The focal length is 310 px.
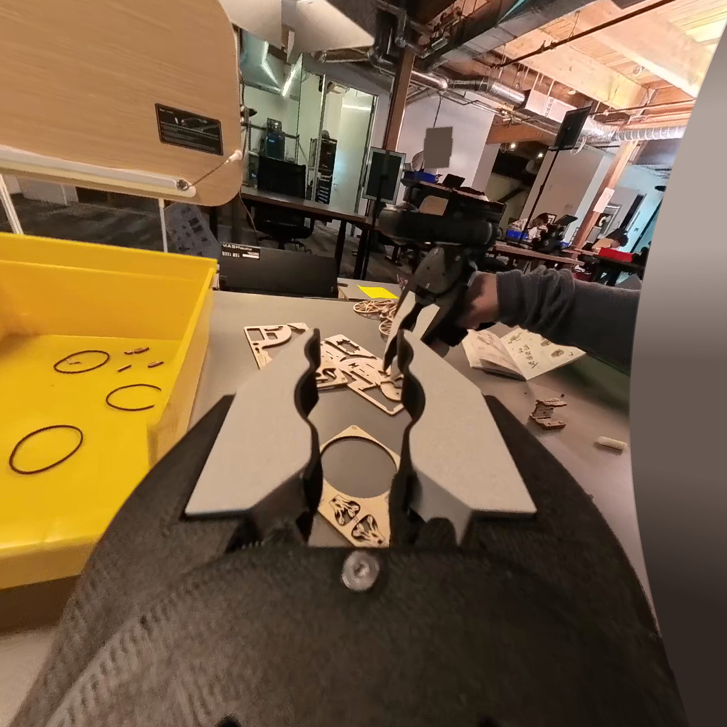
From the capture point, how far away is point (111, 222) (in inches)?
138.83

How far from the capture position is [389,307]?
0.588 meters

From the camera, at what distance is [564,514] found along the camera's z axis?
0.062 metres

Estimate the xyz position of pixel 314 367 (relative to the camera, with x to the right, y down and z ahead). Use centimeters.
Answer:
(-1.7, 0.2, 10.6)

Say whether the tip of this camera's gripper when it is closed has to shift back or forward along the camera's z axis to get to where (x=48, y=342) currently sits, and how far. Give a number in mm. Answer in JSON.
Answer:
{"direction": "forward", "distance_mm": 165}

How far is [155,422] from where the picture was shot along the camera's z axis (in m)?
0.127

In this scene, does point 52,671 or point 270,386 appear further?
point 270,386

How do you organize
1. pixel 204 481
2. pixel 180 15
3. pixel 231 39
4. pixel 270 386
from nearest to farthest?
1. pixel 204 481
2. pixel 270 386
3. pixel 180 15
4. pixel 231 39

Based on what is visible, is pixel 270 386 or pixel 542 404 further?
pixel 542 404

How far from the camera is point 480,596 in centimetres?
4.7

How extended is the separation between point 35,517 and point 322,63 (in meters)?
6.547

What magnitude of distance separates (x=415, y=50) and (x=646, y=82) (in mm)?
3966

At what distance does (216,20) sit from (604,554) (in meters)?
0.585

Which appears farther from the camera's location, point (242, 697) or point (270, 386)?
point (270, 386)

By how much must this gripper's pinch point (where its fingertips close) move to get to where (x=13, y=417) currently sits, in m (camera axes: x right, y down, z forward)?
(-0.266, 0.056, 0.079)

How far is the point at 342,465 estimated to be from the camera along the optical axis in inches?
10.16

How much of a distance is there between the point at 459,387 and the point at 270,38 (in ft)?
2.815

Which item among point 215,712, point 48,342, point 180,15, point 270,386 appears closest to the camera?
point 215,712

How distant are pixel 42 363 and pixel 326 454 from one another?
284 mm

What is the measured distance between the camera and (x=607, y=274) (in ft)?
14.429

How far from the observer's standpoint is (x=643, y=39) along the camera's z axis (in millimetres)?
3814

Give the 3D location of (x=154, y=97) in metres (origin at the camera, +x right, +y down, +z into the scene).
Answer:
(-0.241, -0.307, 0.351)

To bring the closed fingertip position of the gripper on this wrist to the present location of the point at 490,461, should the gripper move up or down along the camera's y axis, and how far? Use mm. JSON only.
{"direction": "down", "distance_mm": 39}

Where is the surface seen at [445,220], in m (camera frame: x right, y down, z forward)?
(0.077, -0.134, 0.287)

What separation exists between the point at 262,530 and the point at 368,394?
29.5 centimetres

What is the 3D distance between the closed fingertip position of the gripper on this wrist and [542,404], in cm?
31.4

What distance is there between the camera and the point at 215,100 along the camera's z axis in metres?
0.383
